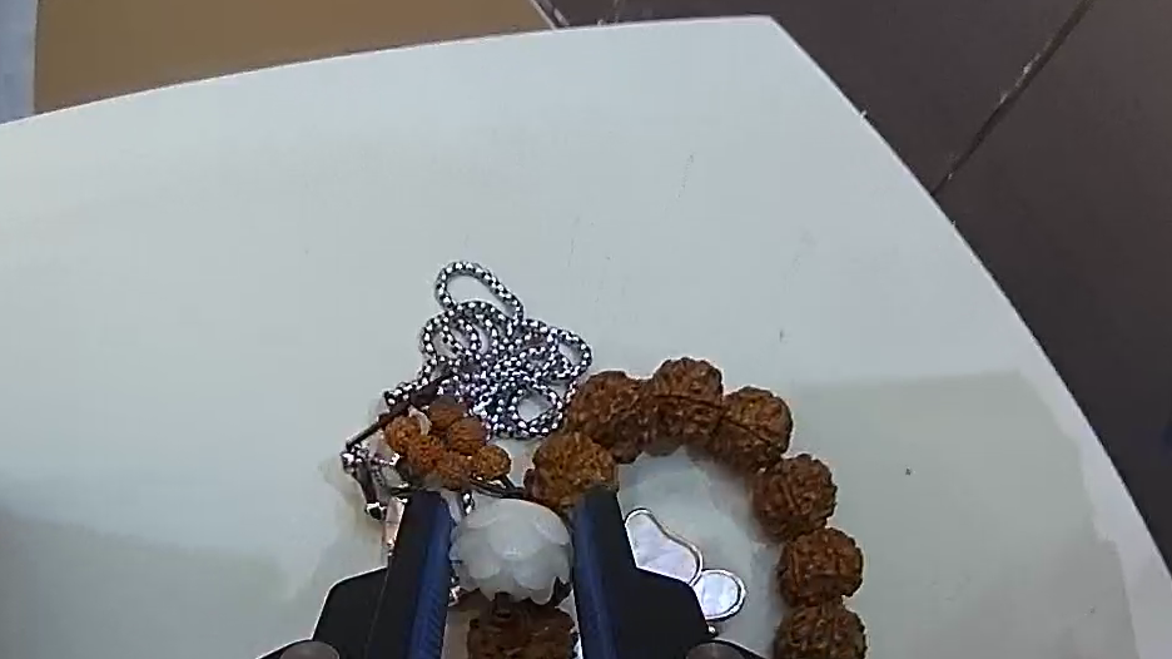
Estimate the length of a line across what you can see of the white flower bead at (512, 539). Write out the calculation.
True size ≈ 1.6 cm
Opposite edges: (505, 595), (518, 498)
Apparent size = √((518 - 505)² + (595 - 498)²) = 98 px
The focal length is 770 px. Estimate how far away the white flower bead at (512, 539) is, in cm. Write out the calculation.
Depth = focal length · true size / apparent size = 770 · 1.6 / 98 = 12.6 cm
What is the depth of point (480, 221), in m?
0.19
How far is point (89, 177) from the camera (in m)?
0.17
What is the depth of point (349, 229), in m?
0.18
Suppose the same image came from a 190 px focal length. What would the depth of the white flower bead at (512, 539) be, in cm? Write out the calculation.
Depth = focal length · true size / apparent size = 190 · 1.6 / 98 = 3.1 cm
